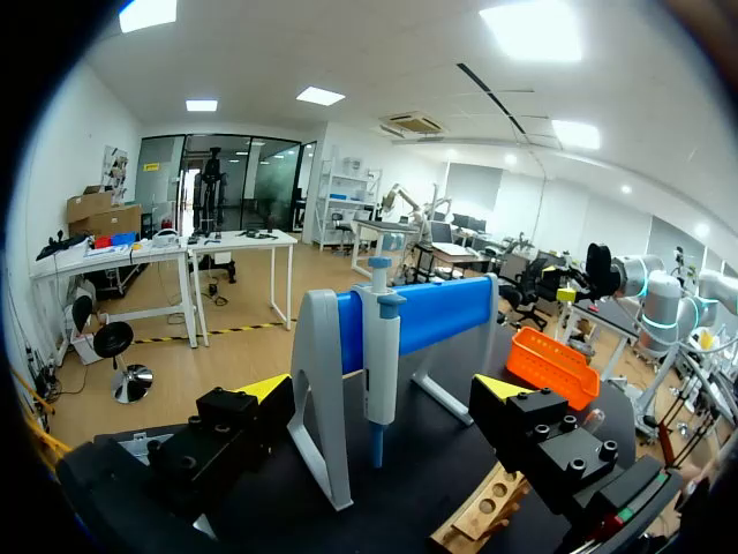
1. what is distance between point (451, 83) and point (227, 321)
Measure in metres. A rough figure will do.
3.28m
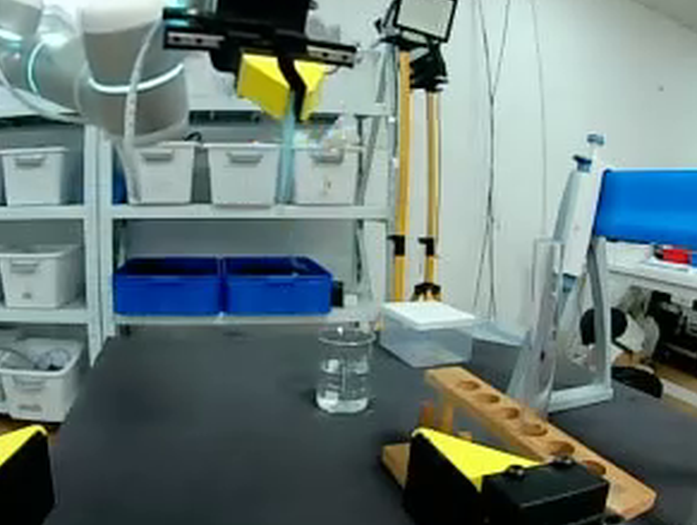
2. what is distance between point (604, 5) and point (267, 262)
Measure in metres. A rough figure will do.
3.03m
